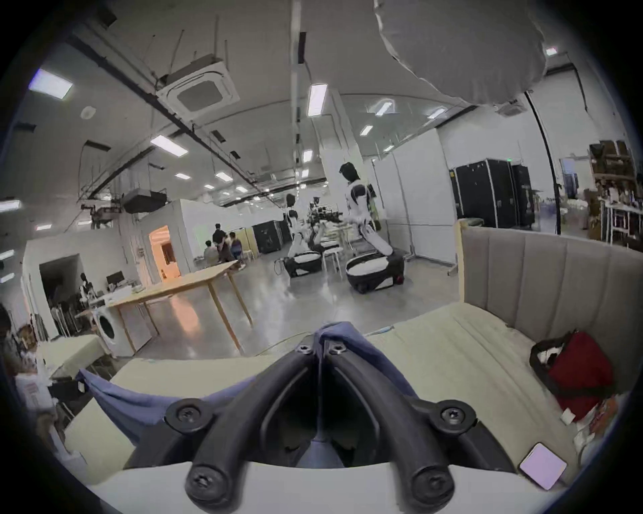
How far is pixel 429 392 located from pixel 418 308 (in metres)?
1.37

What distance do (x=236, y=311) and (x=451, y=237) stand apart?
10.349 feet

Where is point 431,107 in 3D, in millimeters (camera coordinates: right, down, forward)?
(4752, -6475, 5577)

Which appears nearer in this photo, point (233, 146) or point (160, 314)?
point (160, 314)

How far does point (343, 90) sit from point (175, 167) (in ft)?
24.22

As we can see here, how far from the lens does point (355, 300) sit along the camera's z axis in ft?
6.97

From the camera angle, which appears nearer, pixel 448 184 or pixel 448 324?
pixel 448 324

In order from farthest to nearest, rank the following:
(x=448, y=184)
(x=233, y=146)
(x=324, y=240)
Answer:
(x=233, y=146), (x=324, y=240), (x=448, y=184)

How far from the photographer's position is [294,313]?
2.16m

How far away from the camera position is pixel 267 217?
7759 millimetres

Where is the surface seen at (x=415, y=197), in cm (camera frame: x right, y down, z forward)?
(137.8, -88.5, 250.3)

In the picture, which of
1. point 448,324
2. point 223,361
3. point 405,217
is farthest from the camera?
point 405,217

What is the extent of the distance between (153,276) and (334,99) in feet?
30.02

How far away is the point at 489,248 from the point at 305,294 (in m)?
2.39

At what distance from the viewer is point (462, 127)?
4.27 m

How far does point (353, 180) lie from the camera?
2.12 m

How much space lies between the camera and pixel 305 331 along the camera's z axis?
5.719 feet

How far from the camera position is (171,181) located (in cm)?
645.8

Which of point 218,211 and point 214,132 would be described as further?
point 218,211

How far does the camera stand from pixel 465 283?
70.9 cm

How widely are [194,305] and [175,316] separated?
1.714 ft

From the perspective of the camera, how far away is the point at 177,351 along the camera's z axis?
1.65 meters

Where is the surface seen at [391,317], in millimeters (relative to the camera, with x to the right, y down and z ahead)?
(633, 548, 1601)
